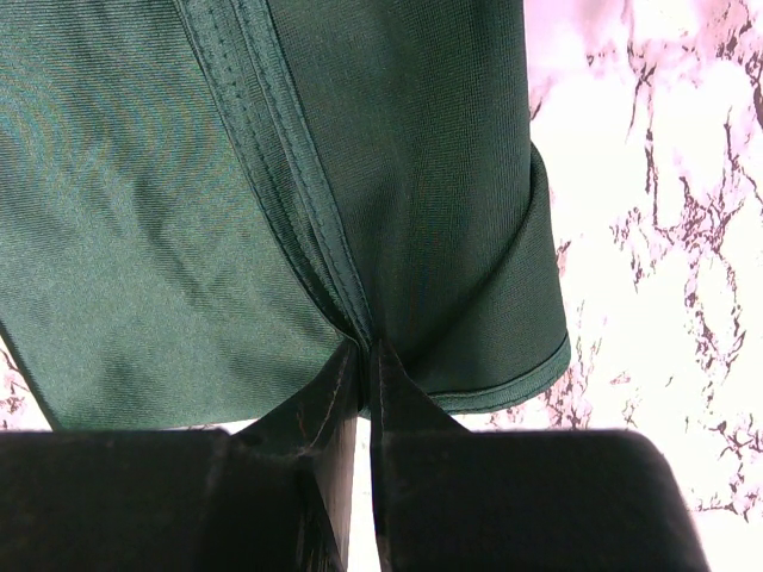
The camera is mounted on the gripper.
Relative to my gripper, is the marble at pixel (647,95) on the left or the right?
right

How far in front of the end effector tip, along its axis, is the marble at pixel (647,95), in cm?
3.2

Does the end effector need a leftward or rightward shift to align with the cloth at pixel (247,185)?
left

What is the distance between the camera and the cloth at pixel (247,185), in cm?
12.6

